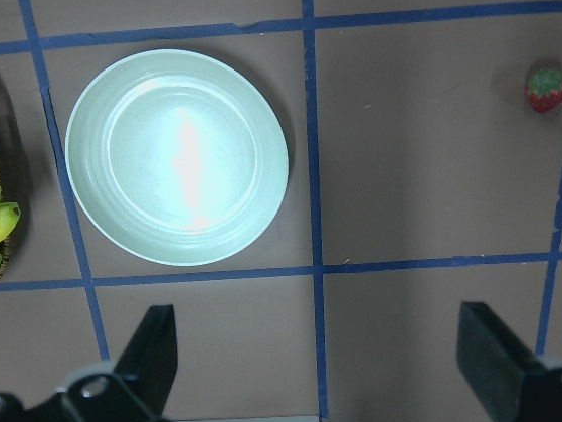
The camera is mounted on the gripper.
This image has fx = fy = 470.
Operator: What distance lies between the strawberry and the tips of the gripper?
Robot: ~337 millimeters
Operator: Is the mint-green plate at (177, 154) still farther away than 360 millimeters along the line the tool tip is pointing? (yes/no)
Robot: No
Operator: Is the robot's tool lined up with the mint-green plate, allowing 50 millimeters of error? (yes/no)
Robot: No
